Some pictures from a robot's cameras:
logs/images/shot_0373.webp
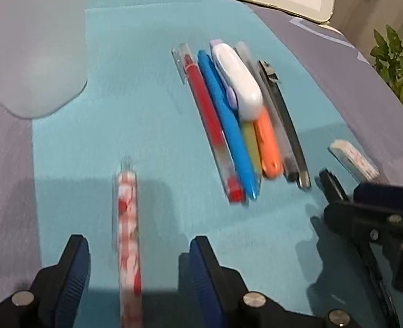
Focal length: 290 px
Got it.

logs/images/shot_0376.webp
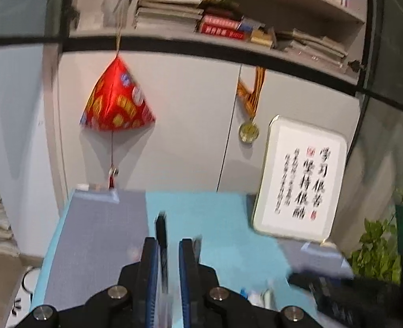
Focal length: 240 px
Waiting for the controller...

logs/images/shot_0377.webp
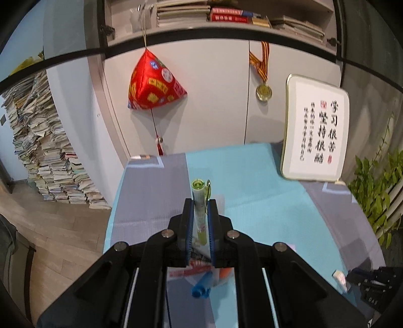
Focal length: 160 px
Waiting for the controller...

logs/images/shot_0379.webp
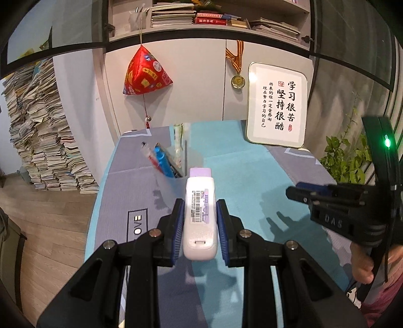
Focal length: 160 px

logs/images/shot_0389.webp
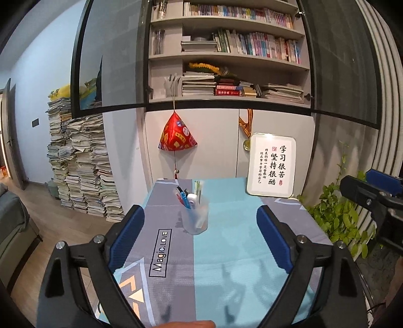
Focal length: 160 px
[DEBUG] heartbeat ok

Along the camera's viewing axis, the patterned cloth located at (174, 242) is 36 cm out.
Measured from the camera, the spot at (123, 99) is 56 cm away.
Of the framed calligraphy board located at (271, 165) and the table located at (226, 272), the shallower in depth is the table.
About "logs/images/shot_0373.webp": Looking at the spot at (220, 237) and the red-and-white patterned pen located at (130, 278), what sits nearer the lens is the red-and-white patterned pen located at (130, 278).
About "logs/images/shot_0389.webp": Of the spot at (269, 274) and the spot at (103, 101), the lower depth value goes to the spot at (269, 274).
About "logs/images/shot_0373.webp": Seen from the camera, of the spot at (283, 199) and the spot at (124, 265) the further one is the spot at (283, 199).
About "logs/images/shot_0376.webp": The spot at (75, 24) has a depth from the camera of 57 cm.
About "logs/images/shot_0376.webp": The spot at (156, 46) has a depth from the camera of 60 cm.
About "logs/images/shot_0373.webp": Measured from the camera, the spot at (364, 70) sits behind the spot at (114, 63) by 11 cm.
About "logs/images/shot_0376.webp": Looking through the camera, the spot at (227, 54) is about 65 cm away.
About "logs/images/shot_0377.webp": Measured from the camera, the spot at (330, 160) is 28 cm away.
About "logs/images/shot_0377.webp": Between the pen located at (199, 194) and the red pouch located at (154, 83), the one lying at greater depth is the red pouch.
